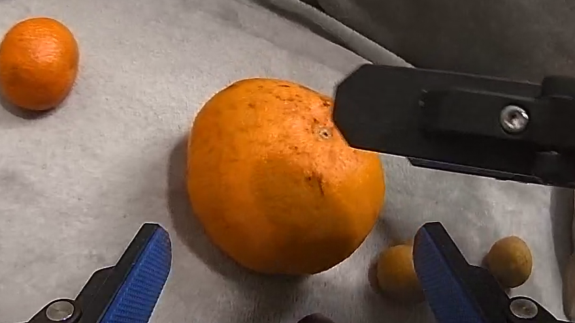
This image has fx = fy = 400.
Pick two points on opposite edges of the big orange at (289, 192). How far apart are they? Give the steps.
Actual span ≈ 7.0 cm
Endpoints: (211, 97), (344, 258)
Span in the image = sqrt((344 - 211)^2 + (258 - 97)^2) = 209 px
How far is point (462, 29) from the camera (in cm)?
24.9
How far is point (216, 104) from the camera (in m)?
0.133
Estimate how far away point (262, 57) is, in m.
0.216
